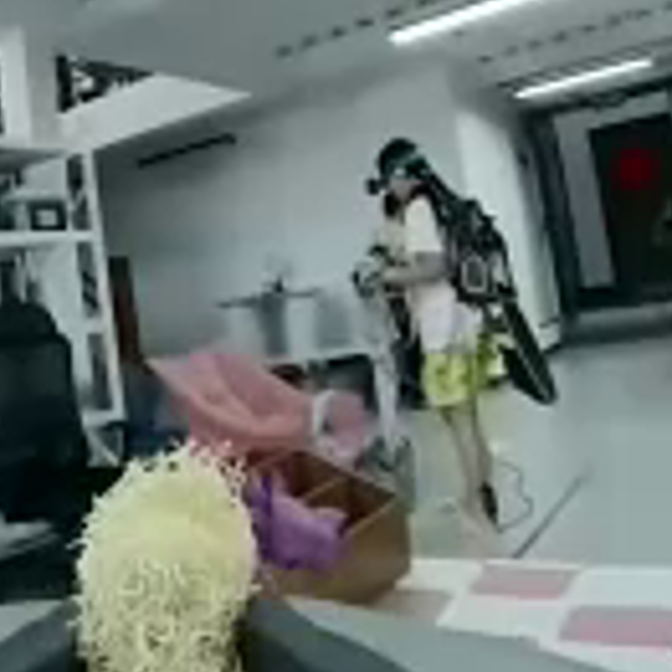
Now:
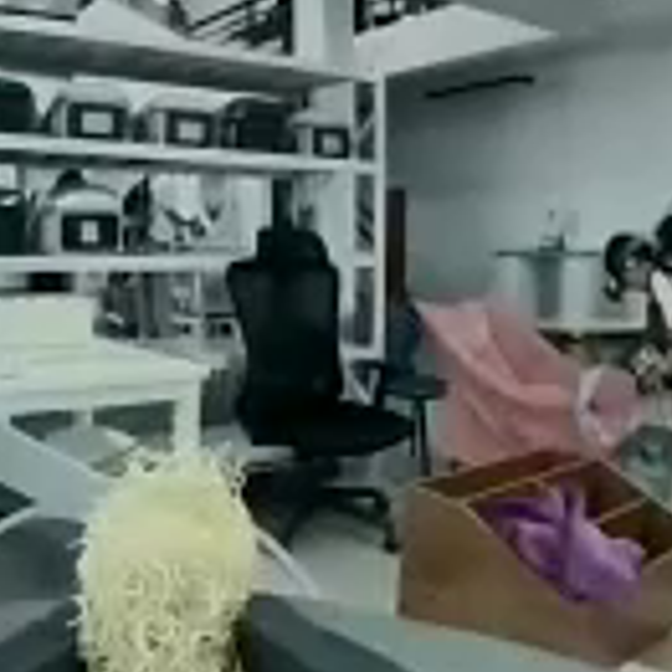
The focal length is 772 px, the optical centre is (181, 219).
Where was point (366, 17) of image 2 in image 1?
[71, 94]
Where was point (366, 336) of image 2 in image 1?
[105, 399]
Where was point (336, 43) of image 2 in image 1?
[42, 121]
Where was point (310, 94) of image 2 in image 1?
[22, 172]
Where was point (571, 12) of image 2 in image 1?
[263, 73]
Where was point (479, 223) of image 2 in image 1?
[196, 280]
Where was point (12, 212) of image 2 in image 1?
out of view
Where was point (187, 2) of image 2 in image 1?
out of view
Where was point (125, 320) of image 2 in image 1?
out of view
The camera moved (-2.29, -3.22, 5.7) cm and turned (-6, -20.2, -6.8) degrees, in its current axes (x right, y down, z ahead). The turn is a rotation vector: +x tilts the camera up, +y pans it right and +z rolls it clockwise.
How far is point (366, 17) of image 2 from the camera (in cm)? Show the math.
Same point in image 1: (71, 94)
Lens distortion: small
Without the rotation = (71, 94) rotated by (6, 20.2, 6.8) degrees = (368, 10)
Shift in y = 10 - 17 = -7 px, too small to triangulate
Depth by eye: about 515.4 cm
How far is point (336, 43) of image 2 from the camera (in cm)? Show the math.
Same point in image 1: (42, 121)
Lens distortion: small
Without the rotation = (42, 121) rotated by (6, 20.2, 6.8) degrees = (335, 37)
Shift in y = 37 - 43 = -6 px, too small to triangulate
Depth by eye: about 399.0 cm
